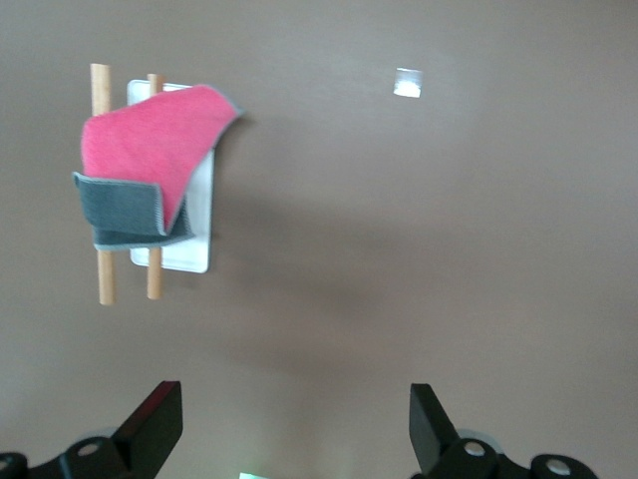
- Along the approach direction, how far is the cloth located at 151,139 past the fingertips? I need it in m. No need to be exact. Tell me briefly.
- That'd be 0.23 m.
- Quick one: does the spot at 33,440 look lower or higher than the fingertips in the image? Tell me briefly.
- In the image, the spot at 33,440 appears lower than the fingertips.
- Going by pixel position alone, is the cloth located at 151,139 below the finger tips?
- No.
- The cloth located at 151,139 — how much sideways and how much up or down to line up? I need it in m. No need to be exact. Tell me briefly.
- The move is 0.16 m to the left and 0.15 m up.
